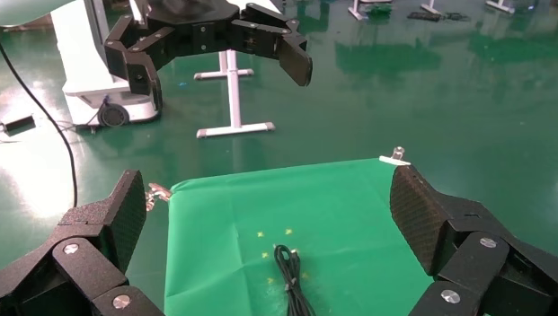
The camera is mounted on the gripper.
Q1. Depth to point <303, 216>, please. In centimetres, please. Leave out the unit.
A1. 88.1

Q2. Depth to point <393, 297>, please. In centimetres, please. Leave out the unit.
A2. 71.5

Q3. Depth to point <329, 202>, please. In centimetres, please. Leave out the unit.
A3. 92.4

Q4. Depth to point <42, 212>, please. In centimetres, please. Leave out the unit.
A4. 147.8

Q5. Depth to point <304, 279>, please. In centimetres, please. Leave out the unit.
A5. 73.7

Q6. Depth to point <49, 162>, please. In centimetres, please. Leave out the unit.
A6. 175.7

